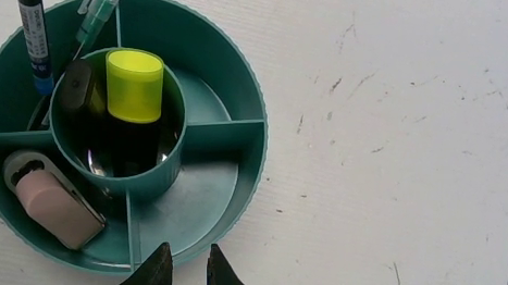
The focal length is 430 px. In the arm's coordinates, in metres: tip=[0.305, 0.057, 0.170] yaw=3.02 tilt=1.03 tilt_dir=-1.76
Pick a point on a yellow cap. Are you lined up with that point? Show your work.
Yellow cap: at (135, 70)
Where the gripper would land if lowered vertically: (176, 259)
Gap right in the picture: about -0.023 m
Gap up in the picture: about 0.080 m
Picture right, in the arm's axes = (cos(yaw), sin(yaw)) = (cos(3.02), sin(3.02)) = (-0.993, 0.121)
Picture up, in the arm's axes = (-sin(yaw), cos(yaw)) = (-0.121, -0.993)
Move = gap right * picture right + gap up * picture up = -0.023 * (-0.993, 0.121) + 0.080 * (-0.121, -0.993) = (0.013, -0.082) m
Goal = tip + move = (0.305, 0.057) + (0.013, -0.082) = (0.318, -0.025) m
Length of the move = sqrt(0.013^2 + (-0.082)^2) = 0.083 m
Lined up (within 0.02 m)? 0.083 >= 0.02, so no
